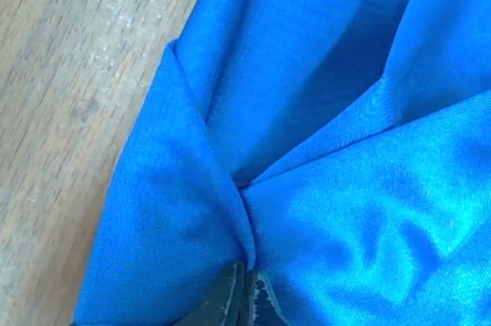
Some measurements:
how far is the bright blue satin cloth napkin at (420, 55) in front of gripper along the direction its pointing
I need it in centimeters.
5.6 cm
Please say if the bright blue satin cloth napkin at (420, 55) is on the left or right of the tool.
Right
